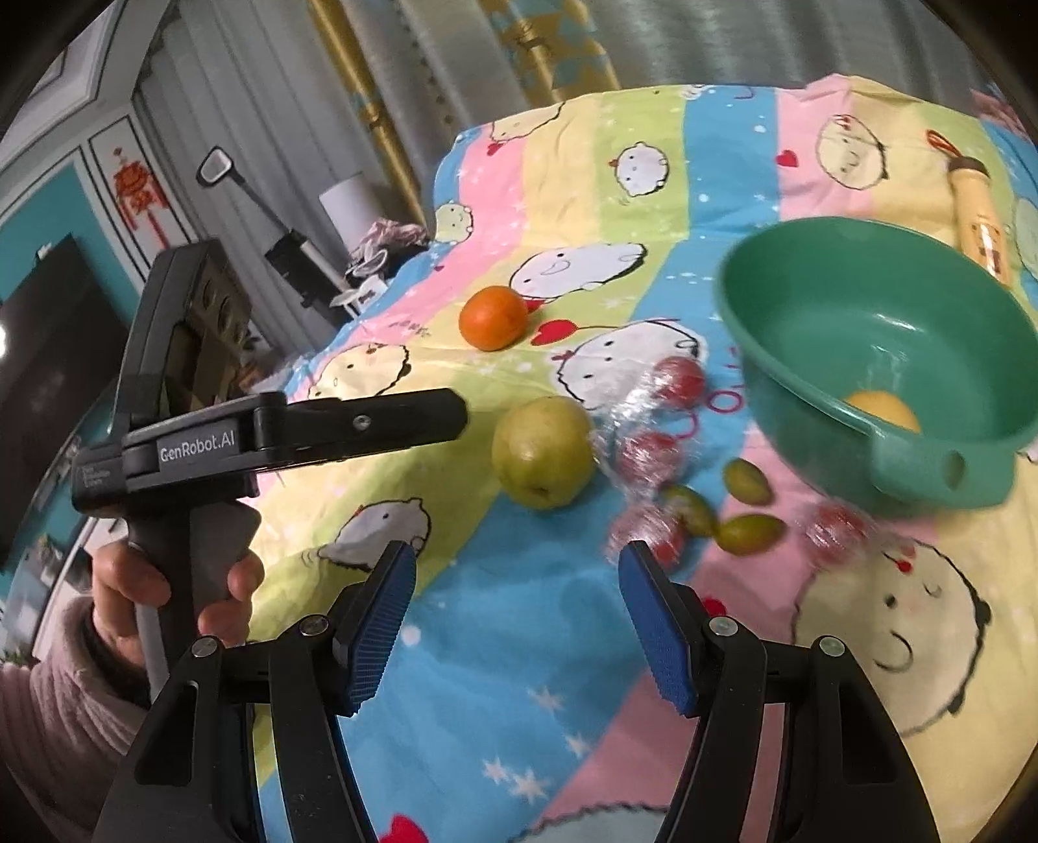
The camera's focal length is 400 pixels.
Query: Suppose the image is a map with north at the bottom. Is the orange at (492, 320) north of the yellow fruit at (542, 458)?
A) no B) yes
Result: A
Query: Hit the green basin at (830, 308) from its left side, as seen in the image: would it move toward the picture's middle?
A) yes B) no
Result: B
